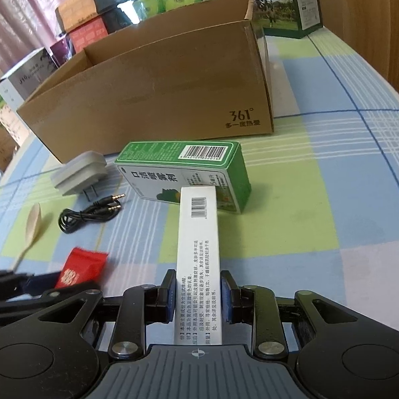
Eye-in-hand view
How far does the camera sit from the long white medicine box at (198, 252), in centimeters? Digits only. 13.9
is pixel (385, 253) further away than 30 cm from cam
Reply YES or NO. NO
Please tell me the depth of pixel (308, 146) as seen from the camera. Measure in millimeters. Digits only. 234
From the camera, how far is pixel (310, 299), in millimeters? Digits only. 79
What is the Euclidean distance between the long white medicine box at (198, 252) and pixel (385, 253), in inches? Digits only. 5.5
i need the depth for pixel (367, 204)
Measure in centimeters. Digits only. 17.5
